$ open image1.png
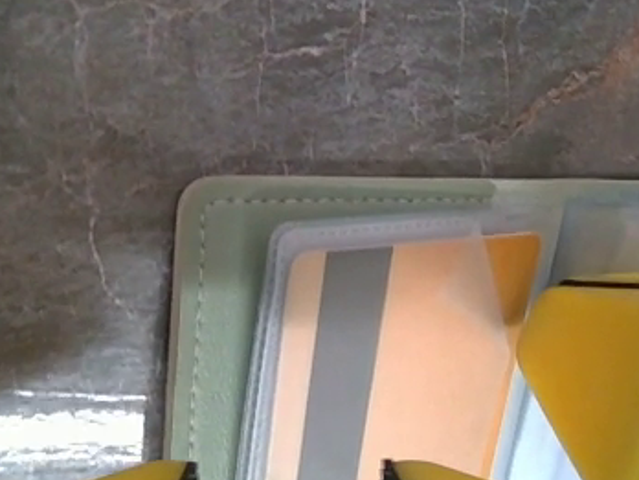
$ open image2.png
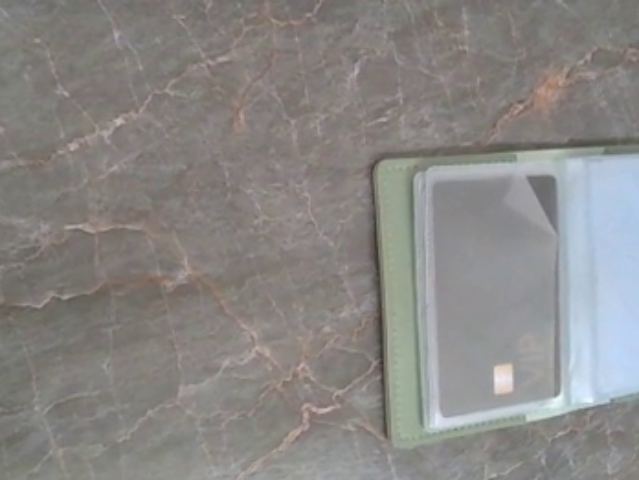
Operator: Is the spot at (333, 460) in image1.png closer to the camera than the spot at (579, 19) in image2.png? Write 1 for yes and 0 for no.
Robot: 1
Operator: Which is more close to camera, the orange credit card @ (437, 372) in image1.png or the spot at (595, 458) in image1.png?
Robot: spot at (595, 458) in image1.png
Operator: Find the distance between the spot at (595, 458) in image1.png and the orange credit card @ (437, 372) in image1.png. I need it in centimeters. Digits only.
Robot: 3.2
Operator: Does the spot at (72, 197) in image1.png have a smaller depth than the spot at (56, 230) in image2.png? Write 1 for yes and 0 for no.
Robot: 1
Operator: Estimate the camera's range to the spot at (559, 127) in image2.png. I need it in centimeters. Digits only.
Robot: 28.7
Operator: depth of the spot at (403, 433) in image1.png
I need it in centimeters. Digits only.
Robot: 13.4
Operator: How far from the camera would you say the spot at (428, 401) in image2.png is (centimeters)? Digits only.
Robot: 26.4
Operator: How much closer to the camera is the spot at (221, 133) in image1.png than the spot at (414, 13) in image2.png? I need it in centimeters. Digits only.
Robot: 15.5
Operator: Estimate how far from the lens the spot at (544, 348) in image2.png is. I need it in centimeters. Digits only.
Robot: 28.1
